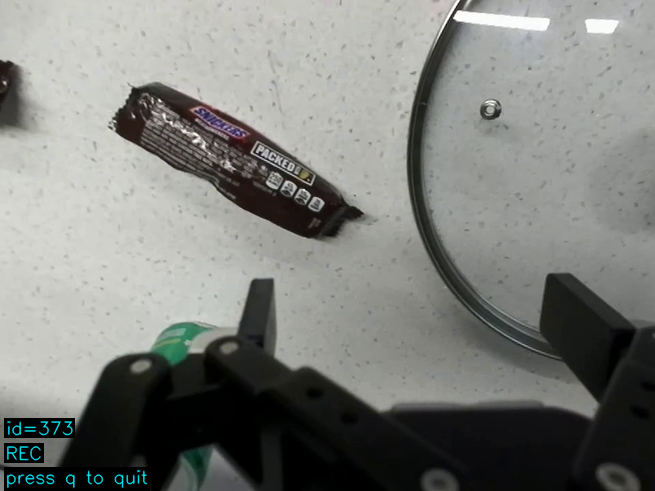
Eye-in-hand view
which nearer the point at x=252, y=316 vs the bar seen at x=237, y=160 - the point at x=252, y=316
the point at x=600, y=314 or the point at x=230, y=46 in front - the point at x=600, y=314
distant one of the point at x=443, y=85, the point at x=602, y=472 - the point at x=443, y=85
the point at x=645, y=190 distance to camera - 283mm
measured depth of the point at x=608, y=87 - 262mm
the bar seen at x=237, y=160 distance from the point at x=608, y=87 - 197mm
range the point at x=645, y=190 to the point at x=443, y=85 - 129mm
